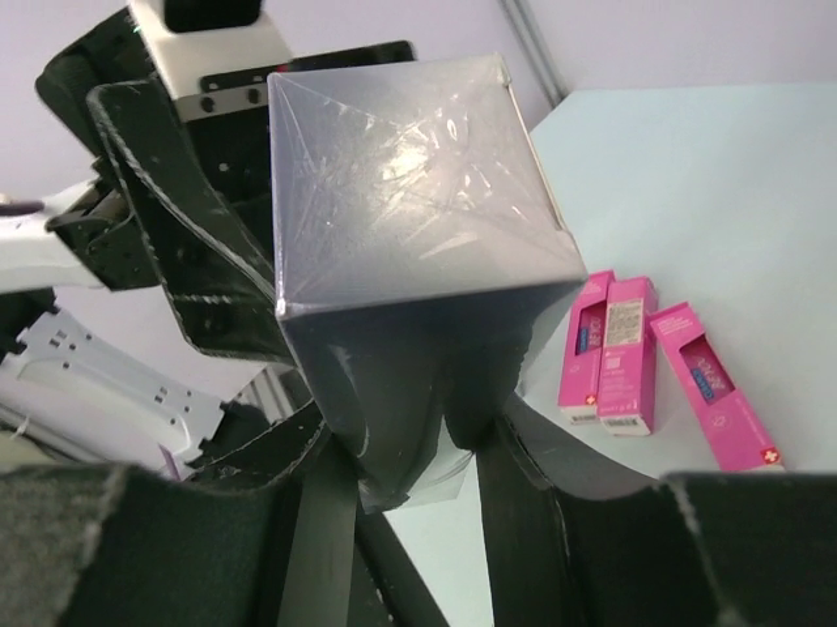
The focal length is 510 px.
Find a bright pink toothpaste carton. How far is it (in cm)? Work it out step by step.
Location: (629, 353)
Edge pixels: (604, 355), (656, 357)
Apparent span = √((656 − 604)² + (357 − 355)²) = 52 px
Real span ≈ 4.5 cm
Distance = focal length × real span / apparent span = 510 × 4.5 / 52 = 44.1 cm
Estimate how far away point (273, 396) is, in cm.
82.3
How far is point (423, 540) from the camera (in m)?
0.486
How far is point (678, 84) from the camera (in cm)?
74.2
